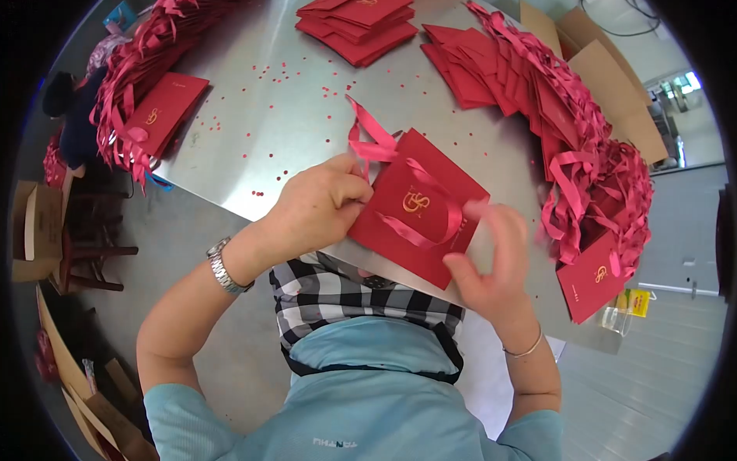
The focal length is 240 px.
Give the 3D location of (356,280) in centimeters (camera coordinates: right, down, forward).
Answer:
(-2.5, 10.3, 48.0)

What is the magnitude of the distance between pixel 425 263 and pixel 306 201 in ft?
0.482

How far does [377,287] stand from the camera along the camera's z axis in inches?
18.81

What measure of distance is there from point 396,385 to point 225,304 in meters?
0.226

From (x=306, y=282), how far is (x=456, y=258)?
1.050ft

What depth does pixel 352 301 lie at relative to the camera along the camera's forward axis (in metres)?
0.451

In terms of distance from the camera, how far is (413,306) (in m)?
0.457

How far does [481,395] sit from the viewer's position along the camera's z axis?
105.6cm

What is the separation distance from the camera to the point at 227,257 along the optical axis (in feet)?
0.592

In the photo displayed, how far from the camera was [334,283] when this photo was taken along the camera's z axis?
460 millimetres

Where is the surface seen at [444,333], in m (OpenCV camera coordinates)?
(0.142, 0.192, 0.400)

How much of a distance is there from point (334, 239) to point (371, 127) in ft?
0.478

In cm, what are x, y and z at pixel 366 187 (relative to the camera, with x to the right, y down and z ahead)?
(-0.2, -4.2, 23.1)

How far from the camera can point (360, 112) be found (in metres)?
0.274

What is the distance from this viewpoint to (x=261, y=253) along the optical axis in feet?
0.615

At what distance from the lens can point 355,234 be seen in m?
0.257
